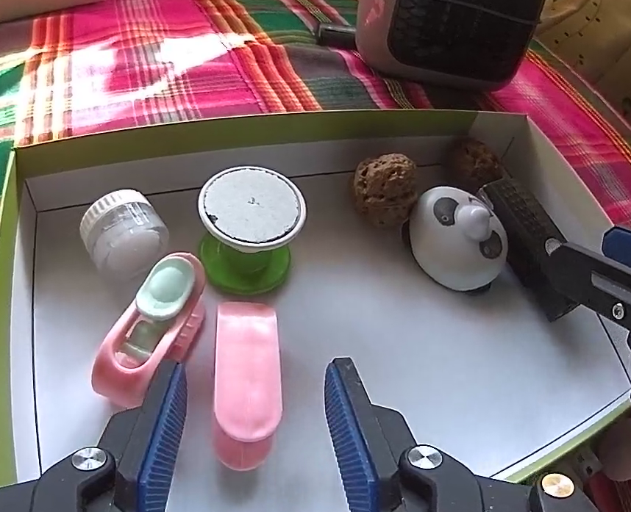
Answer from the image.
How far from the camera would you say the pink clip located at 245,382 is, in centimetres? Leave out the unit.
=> 11.4
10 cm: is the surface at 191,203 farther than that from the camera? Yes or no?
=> yes
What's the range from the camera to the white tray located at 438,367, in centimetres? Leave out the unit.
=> 15.7
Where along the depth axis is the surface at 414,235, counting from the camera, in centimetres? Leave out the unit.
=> 17.7
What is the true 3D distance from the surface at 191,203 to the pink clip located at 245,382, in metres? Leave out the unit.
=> 0.087
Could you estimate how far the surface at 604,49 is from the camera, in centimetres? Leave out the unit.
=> 54.7
